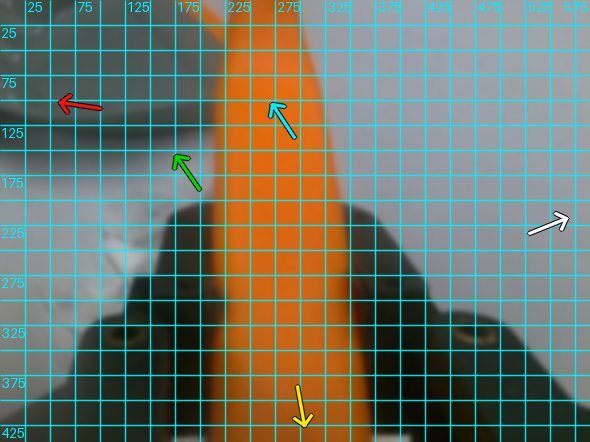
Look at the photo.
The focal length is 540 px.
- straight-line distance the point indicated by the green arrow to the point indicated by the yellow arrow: 8.2 inches
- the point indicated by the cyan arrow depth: 3.3 inches
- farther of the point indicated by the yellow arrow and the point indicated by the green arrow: The point indicated by the green arrow
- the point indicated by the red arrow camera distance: 11.1 inches
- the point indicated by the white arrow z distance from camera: 9.4 inches
